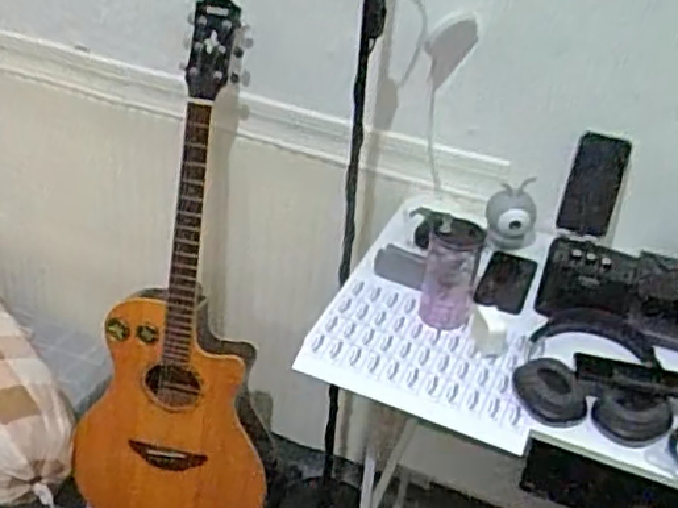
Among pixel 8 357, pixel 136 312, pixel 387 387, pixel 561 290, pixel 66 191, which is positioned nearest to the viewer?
pixel 387 387

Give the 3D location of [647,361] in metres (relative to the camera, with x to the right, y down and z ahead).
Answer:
(0.398, 0.139, 1.104)

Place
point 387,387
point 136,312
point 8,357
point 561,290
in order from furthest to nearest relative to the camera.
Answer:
point 8,357
point 136,312
point 561,290
point 387,387

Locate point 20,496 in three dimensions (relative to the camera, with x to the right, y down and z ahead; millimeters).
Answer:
(-569, 434, 1465)

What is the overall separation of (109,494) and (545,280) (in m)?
0.942

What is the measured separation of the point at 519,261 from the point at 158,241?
697mm

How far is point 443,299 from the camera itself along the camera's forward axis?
1173 mm

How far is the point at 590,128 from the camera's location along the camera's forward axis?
1.309 meters

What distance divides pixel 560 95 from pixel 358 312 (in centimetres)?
50.6

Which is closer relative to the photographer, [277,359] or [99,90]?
[99,90]

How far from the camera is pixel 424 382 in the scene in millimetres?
1063

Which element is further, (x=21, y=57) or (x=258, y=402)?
(x=258, y=402)

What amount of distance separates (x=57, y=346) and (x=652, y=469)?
1367mm

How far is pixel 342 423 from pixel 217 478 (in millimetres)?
361

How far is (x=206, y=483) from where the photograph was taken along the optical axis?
1.543 m

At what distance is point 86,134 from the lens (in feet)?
5.335

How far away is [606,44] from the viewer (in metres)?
1.337

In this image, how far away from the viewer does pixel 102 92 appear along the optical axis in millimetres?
1584

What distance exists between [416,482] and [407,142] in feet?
2.178

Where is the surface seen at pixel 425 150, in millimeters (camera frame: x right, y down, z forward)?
(146, -174, 1424)

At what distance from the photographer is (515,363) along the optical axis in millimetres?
1108

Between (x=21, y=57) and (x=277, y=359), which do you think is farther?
(x=277, y=359)

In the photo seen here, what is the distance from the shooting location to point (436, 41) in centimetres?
129.7
